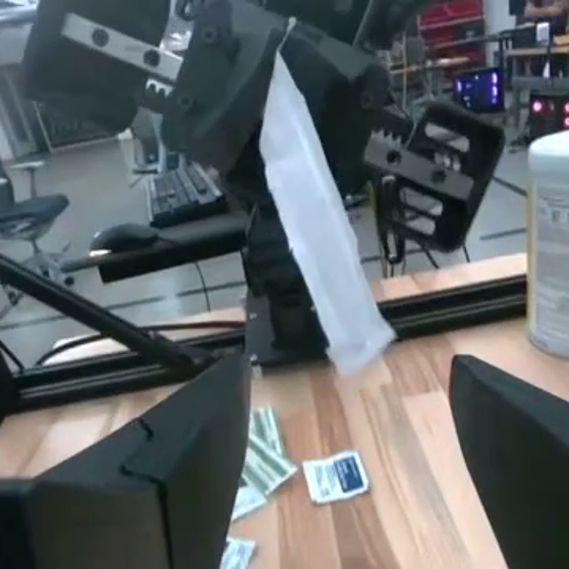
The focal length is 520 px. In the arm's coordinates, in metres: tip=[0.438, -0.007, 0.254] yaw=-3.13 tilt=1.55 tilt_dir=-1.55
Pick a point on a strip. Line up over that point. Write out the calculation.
Strip: pixel (318, 237)
Where the gripper would land: below the image
Error right in the image ≈ -0.004 m
Error up in the image ≈ 0.031 m
Image right, in the arm's axes = (cos(yaw), sin(yaw)) = (cos(-3.13), sin(-3.13)) = (-1.000, -0.012)
Image up, in the arm's axes = (-sin(yaw), cos(yaw)) = (0.012, -1.000)
Move = error right * image right + error up * image up = -0.004 * (-1.000, -0.012) + 0.031 * (0.012, -1.000) = (0.004, -0.031) m
Target = tip + move = (0.438, -0.007) + (0.004, -0.031) = (0.442, -0.038) m
Length of the move = sqrt(0.004^2 + (-0.031)^2) = 0.031 m
Already lined up (within 0.02 m)? 0.031 >= 0.02, so no
